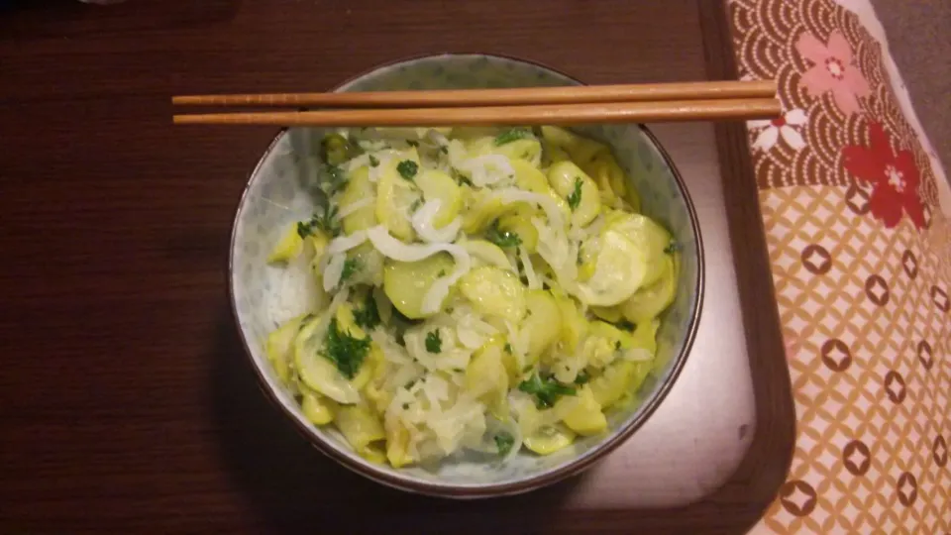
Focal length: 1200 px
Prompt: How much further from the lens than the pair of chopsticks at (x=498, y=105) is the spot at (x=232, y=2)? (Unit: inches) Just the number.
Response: 4.3

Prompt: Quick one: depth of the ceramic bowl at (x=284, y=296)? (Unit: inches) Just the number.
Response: 18.7

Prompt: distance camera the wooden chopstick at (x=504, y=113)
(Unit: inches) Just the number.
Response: 18.0

